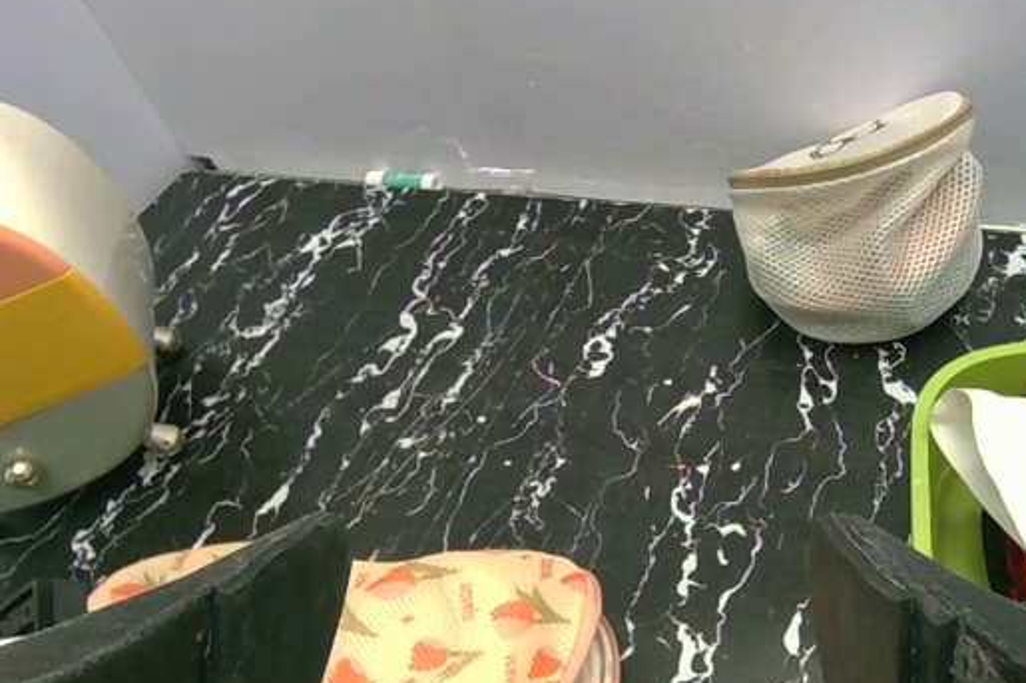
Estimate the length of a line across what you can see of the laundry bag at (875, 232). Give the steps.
Actual span ≈ 15.5 cm
Edges: (751, 282), (978, 191)
Span in pixels = √((978 - 751)² + (282 - 191)²) = 245 px
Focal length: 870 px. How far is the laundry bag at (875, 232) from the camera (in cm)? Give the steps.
Depth = focal length × actual span / span in pixels = 870 × 15.5 / 245 = 55.0 cm
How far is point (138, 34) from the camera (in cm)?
84.8
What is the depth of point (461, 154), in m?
0.818
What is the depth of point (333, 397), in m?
0.663
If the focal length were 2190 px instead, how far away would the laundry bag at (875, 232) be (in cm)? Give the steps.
Depth = focal length × actual span / span in pixels = 2190 × 15.5 / 245 = 138.6 cm
